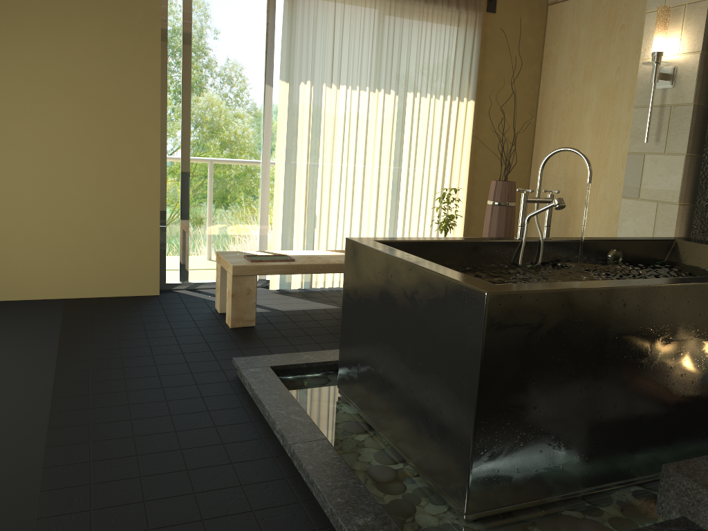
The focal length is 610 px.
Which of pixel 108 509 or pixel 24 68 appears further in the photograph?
pixel 24 68

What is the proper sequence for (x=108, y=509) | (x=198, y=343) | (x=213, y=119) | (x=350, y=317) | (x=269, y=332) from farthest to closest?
(x=213, y=119), (x=269, y=332), (x=198, y=343), (x=350, y=317), (x=108, y=509)

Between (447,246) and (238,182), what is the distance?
2.43m

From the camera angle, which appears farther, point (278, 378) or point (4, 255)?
point (4, 255)

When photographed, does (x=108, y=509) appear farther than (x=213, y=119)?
No

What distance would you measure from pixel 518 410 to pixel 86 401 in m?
1.83

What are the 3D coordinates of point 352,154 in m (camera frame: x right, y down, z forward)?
(-0.01, -0.81, 4.90)

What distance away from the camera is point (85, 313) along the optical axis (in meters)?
3.95

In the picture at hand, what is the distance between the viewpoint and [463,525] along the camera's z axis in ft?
6.19

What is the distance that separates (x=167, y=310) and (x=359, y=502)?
2.65 m

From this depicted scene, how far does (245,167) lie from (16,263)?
1742 millimetres

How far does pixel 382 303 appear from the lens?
2.40m

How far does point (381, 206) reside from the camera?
5072mm

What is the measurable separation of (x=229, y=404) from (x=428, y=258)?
1.10m

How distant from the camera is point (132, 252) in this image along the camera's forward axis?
4.41 m

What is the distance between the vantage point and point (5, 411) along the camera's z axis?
8.21 ft

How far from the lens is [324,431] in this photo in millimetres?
2467

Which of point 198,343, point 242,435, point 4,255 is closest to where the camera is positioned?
point 242,435

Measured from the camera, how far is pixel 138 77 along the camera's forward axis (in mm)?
4222

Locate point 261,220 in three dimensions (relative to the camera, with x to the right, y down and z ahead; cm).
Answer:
(-74, -29, 491)

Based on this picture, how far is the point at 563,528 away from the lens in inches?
74.9

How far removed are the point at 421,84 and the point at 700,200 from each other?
2288 millimetres

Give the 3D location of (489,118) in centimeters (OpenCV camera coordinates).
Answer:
(119, -121, 540)
